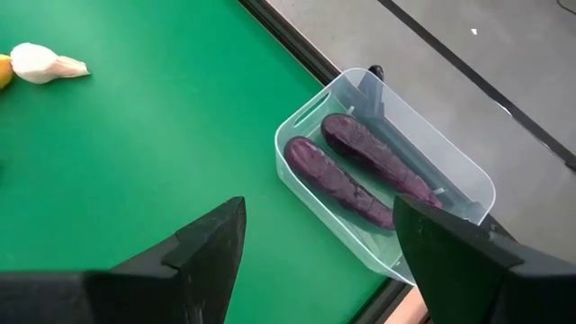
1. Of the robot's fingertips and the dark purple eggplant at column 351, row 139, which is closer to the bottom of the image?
the robot's fingertips
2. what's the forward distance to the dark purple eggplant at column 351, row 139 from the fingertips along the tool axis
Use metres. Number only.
0.219
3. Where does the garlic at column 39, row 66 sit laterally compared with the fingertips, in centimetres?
left 28.4
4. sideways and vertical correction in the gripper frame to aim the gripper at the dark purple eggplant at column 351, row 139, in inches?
right 2.4, down 1.4
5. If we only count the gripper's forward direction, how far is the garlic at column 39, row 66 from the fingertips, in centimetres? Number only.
23.8
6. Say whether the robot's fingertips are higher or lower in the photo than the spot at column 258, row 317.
higher
